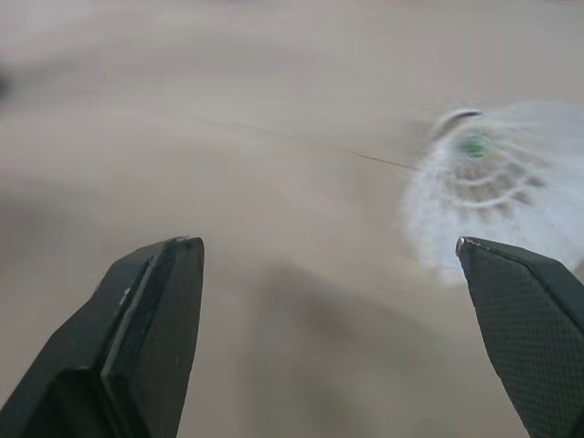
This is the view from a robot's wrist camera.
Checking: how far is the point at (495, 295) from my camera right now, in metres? 0.086 m.
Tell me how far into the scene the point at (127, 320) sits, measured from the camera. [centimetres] The depth is 6.2 cm.
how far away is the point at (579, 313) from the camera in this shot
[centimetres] That's 6.3 cm.
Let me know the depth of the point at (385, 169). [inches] Around 8.1 in.
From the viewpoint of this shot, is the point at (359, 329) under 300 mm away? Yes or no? yes
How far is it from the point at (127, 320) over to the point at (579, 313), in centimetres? Best guess: 7.2 cm.
